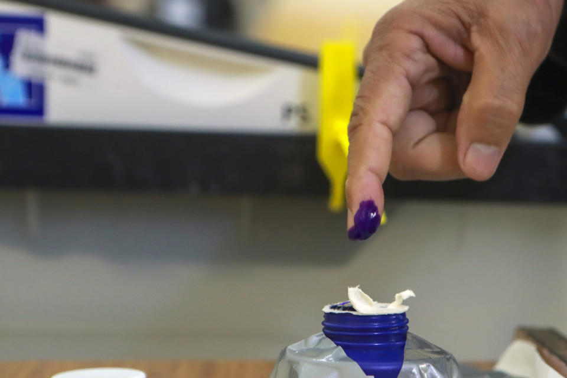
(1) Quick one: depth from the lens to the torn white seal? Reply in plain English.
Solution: Seen from the camera, the torn white seal lies at a depth of 37 cm.
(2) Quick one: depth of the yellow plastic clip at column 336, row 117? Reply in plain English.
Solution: Seen from the camera, the yellow plastic clip at column 336, row 117 lies at a depth of 60 cm.
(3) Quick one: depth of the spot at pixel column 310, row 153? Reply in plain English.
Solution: Seen from the camera, the spot at pixel column 310, row 153 lies at a depth of 61 cm.
